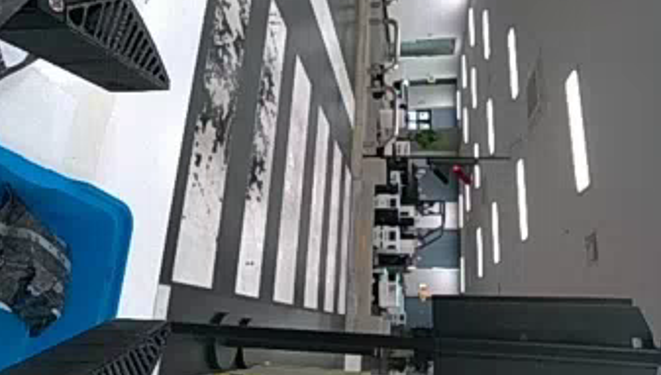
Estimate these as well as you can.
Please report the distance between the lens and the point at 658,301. 9.6 feet.
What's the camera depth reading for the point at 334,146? 18.4 feet.
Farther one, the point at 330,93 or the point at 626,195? The point at 330,93.
